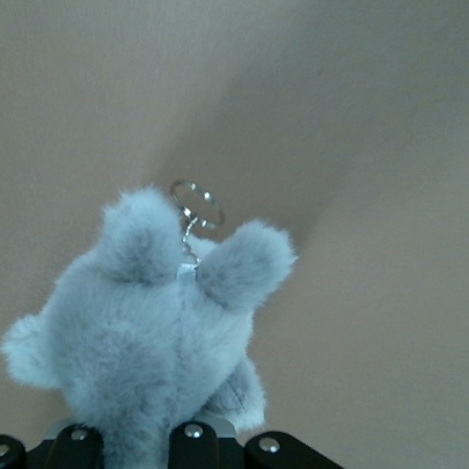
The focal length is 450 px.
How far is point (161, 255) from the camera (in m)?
0.129
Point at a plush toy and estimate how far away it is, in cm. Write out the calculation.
Position in the image: (141, 330)
Opposite edges: (71, 408), (285, 233)
Span in pixels = sqrt((285 - 71)^2 + (408 - 233)^2) = 276 px
True span: about 8.1 cm
Distance = focal length * true span / span in pixels = 450 * 8.1 / 276 = 13.2 cm
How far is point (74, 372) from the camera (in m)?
0.127
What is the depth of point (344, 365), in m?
0.239
